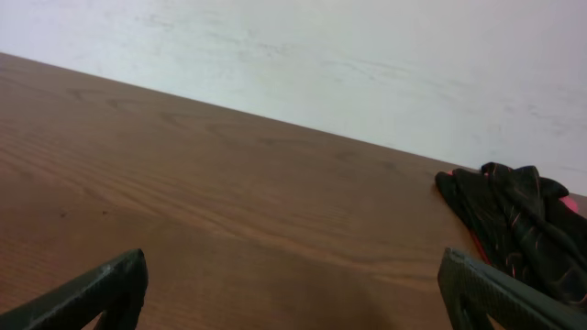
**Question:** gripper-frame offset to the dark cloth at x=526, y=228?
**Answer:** 30.4 centimeters to the right, 16.4 centimeters down, 24.2 centimeters forward

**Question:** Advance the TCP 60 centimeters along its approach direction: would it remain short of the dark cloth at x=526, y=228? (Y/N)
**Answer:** N

